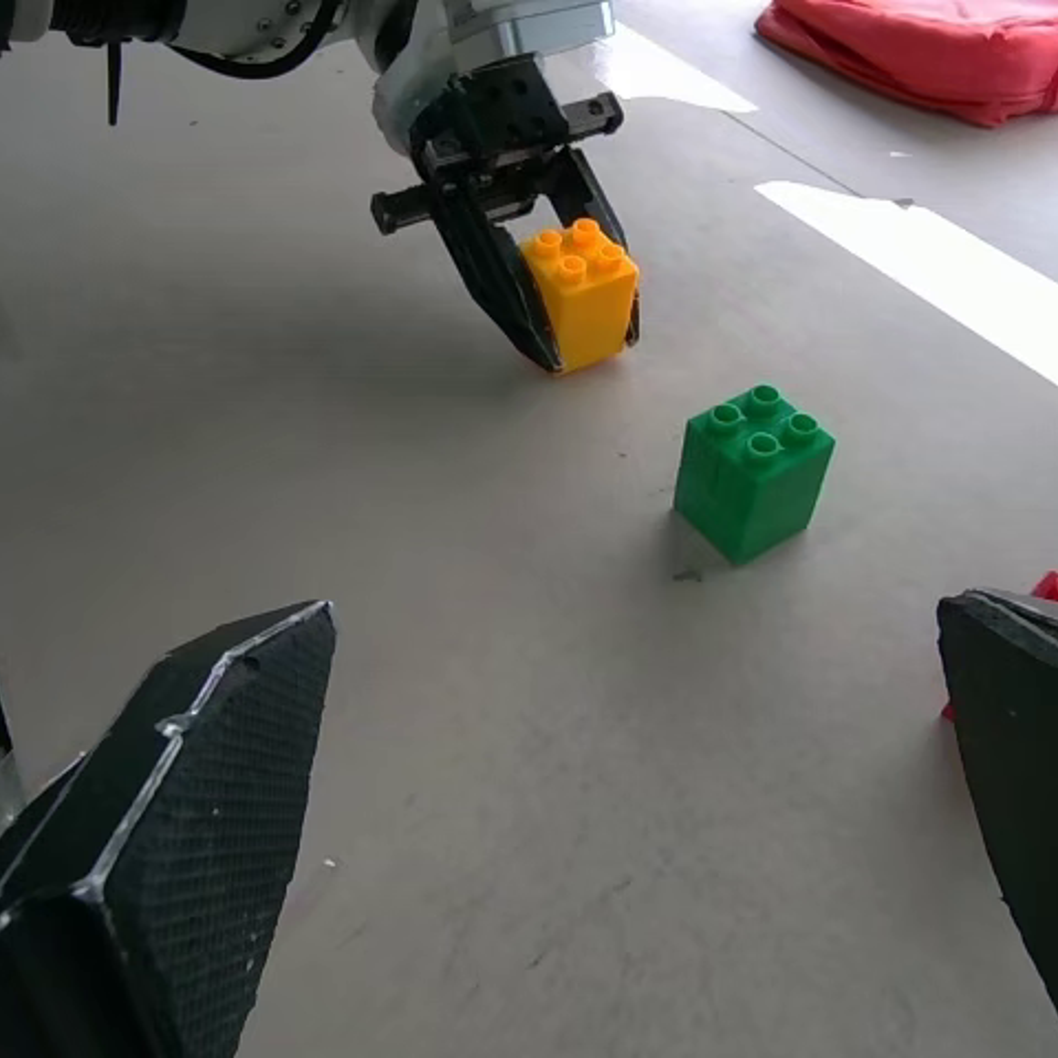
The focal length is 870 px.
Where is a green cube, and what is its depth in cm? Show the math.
Position in the image: (757, 457)
Endpoints: (697, 526), (804, 415)
Size in the image = sqrt((804 - 697)^2 + (526 - 415)^2) = 154 px
Actual size: about 4.5 cm
Depth = focal length * actual size / size in the image = 870 * 4.5 / 154 = 25.4 cm
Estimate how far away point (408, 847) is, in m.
0.200
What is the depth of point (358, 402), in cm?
30.0
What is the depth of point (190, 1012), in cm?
6.5
